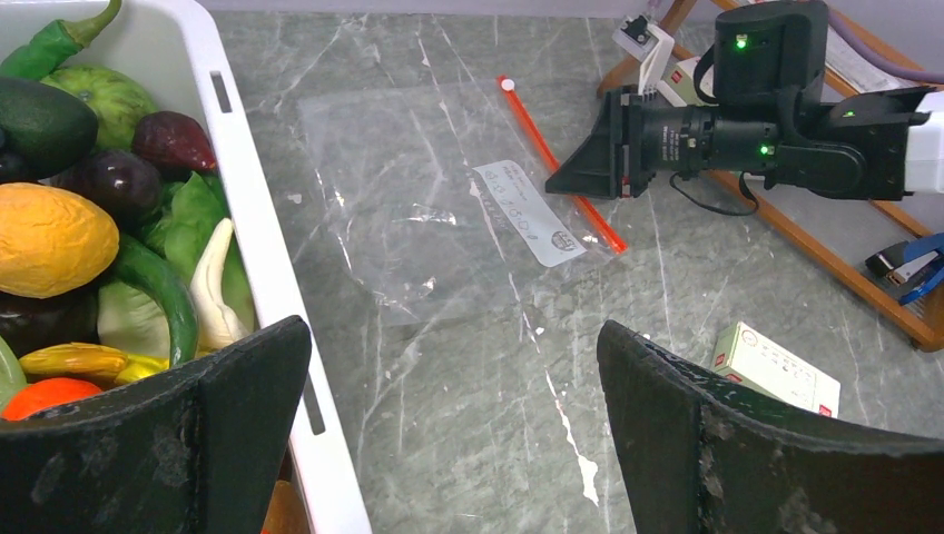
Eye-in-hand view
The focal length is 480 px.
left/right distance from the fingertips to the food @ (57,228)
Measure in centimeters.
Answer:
Just about 19.4 cm left.
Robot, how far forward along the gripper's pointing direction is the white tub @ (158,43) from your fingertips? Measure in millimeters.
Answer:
261 mm from the fingertips.
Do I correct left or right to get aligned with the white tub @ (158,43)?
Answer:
Looks like left.
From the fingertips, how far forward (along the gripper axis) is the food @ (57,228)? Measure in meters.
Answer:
Looks like 0.077 m.
